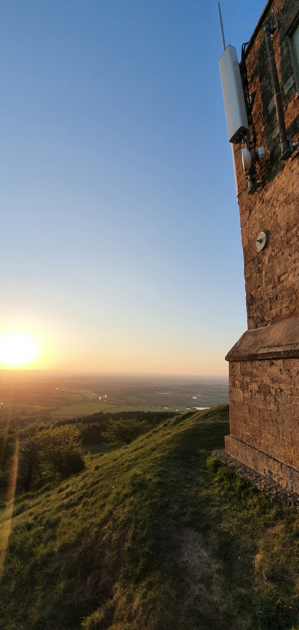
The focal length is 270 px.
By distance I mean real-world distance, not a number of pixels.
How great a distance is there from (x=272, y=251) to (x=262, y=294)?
1.01 metres

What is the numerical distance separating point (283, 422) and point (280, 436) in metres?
0.29

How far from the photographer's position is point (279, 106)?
225 inches

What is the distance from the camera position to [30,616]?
16.2 ft

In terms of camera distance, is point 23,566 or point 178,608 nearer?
point 178,608

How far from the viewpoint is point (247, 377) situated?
249 inches

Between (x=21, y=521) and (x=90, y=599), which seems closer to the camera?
(x=90, y=599)

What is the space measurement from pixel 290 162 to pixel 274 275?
233 centimetres

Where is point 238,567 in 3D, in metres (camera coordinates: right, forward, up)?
(1.34, 4.04, -3.81)

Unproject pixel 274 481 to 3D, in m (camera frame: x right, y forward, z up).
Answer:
(2.43, 5.20, -3.23)

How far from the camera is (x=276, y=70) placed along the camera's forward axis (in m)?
6.00

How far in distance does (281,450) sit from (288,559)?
1.68m

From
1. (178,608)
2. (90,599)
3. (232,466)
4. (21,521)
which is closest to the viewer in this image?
(178,608)

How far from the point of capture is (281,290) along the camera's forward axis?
5.82 metres

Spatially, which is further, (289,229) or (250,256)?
(250,256)

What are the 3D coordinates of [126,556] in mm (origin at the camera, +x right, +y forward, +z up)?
(-422, 5004, -4524)

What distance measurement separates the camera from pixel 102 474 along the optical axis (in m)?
9.89

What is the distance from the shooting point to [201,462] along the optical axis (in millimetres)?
7566

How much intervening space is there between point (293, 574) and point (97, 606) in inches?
133

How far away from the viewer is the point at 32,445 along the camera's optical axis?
1923 centimetres

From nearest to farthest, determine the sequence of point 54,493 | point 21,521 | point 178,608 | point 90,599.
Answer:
point 178,608, point 90,599, point 21,521, point 54,493

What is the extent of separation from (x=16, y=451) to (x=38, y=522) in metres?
16.2

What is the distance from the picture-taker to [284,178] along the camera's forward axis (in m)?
5.75
